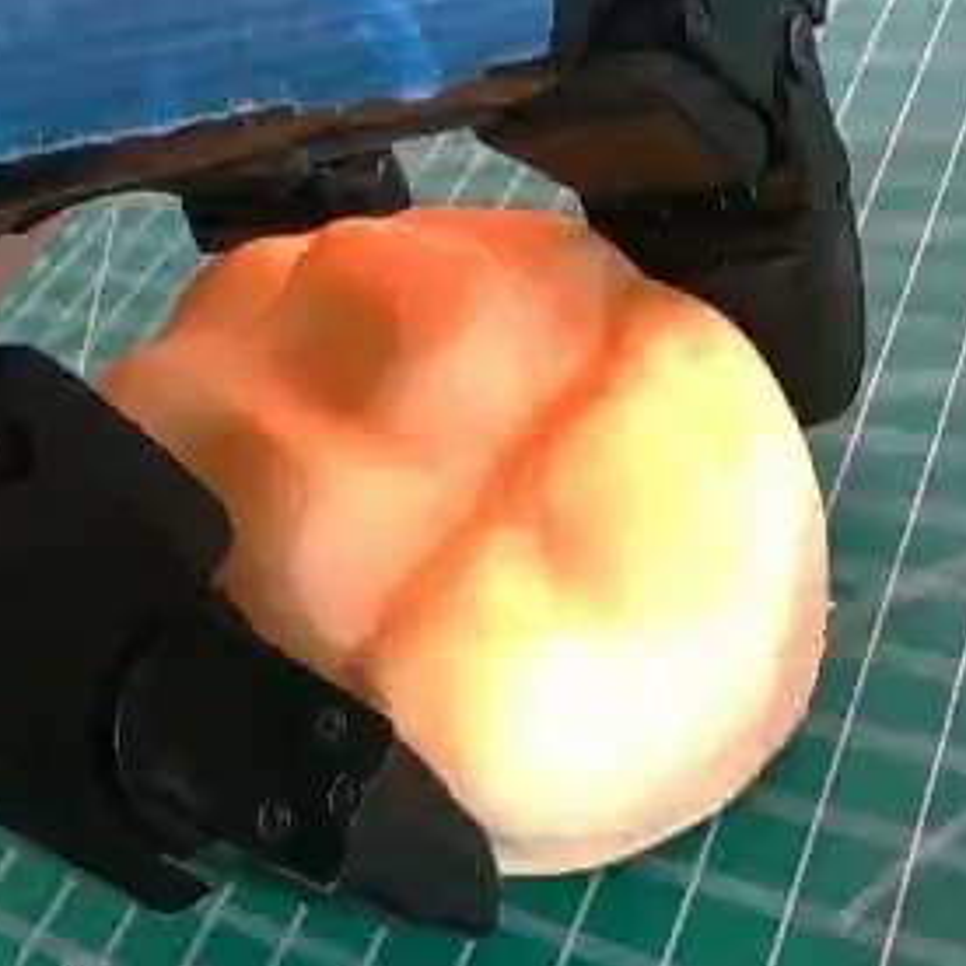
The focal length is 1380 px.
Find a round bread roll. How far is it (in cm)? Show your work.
Position in the image: (512, 477)
Opposite edges: (253, 242), (775, 749)
Size in the image = √((775 − 253)² + (749 − 242)²) = 728 px
Real size ≈ 7.0 cm
Distance = focal length × real size / size in the image = 1380 × 7.0 / 728 = 13.3 cm
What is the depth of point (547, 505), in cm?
12.5
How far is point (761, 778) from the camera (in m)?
0.145
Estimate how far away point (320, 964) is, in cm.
14.2
